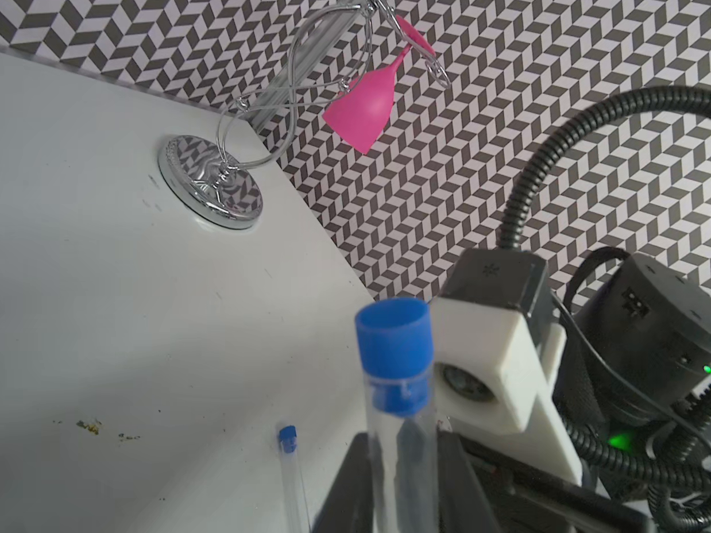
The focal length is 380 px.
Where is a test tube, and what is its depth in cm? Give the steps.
Location: (382, 336)
Edges: (367, 425), (435, 419)
Span in pixels = sqrt((435 - 367)^2 + (425 - 419)^2) = 68 px
Physical span: about 1.3 cm
Distance = focal length * physical span / span in pixels = 380 * 1.3 / 68 = 7.3 cm
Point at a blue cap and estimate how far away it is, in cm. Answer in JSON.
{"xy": [286, 437], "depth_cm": 37.1}
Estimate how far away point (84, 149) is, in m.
0.409
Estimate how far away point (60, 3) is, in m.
0.431
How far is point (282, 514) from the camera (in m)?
0.330
